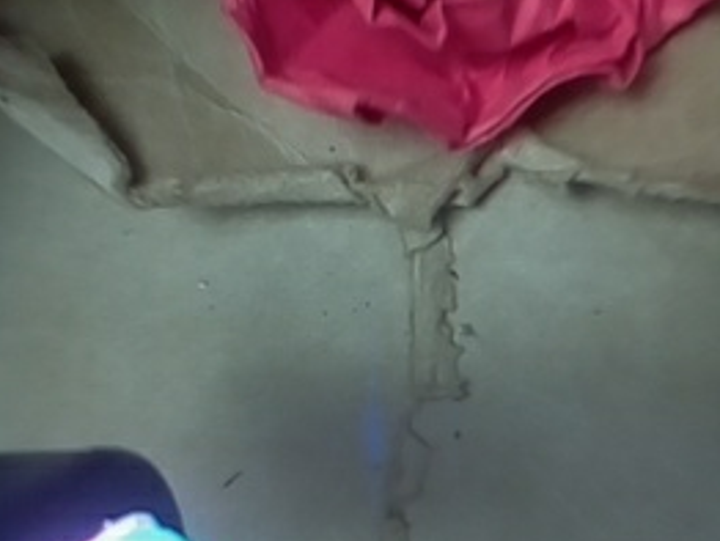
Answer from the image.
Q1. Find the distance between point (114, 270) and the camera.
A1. 13.3 cm

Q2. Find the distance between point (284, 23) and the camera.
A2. 10.7 cm

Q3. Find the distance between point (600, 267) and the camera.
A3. 11.7 cm

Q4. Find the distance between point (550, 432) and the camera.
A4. 11.6 cm

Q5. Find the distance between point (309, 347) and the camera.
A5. 12.5 cm

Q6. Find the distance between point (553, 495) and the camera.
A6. 11.5 cm

